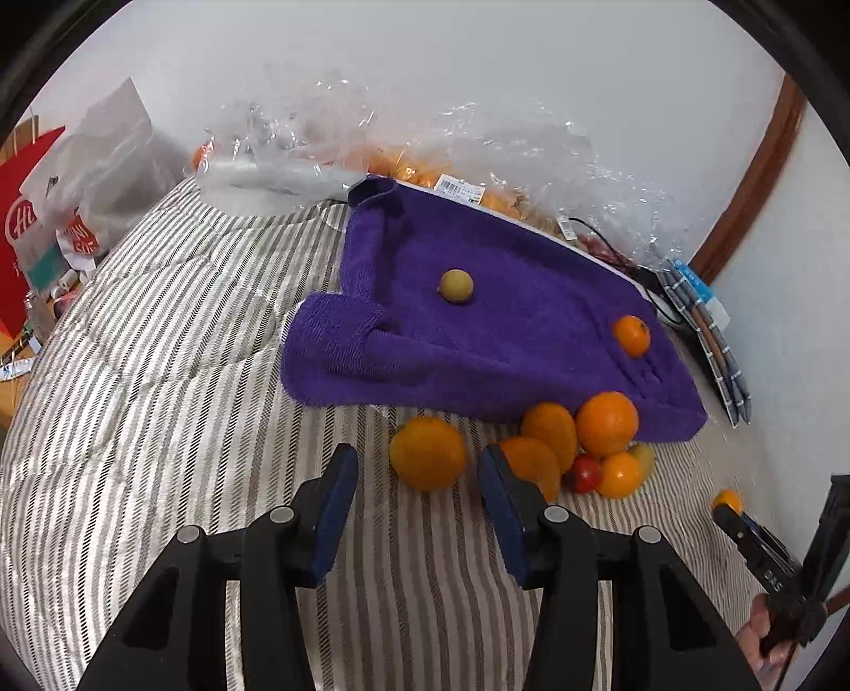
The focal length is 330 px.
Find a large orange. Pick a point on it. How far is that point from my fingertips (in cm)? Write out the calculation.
Where the fingertips would meet: at (419, 453), depth ≈ 13.1 cm
Large orange: at (428, 452), depth ≈ 13.3 cm
Forward = object depth - fingertip depth = 13.3 - 13.1 = 0.2 cm
Right of the fingertips ≈ 0.4 cm
Down from the fingertips ≈ 0.0 cm
Total distance = √(forward² + right² + down²) = √(0.2² + 0.4² + 0.0²) = 0.4 cm
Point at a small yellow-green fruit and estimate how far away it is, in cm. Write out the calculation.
Pixel: (456, 286)
Edge pixels: (439, 286), (473, 286)
Size in the image = 473 - 439 = 34 px
Actual size ≈ 2.5 cm
Distance from the camera = focal length · actual size / size in the image = 330 · 2.5 / 34 = 24.3 cm
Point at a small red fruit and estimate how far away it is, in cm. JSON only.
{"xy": [585, 473], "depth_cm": 16.4}
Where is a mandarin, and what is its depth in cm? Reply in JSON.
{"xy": [631, 335], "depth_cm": 26.4}
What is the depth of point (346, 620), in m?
0.10
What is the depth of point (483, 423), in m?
0.18
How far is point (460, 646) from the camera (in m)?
0.10
